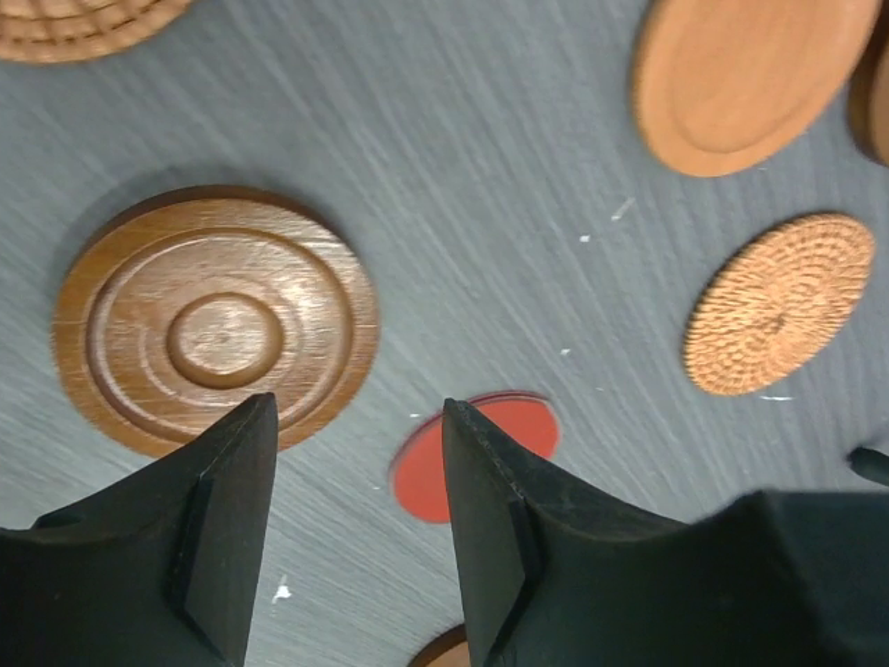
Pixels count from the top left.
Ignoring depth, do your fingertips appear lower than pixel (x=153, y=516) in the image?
no
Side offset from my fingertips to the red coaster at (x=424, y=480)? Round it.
right by 3cm
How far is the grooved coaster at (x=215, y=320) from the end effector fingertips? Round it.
roughly 8cm
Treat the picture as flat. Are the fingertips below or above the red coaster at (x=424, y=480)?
above
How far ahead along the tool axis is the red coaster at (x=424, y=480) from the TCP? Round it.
roughly 5cm
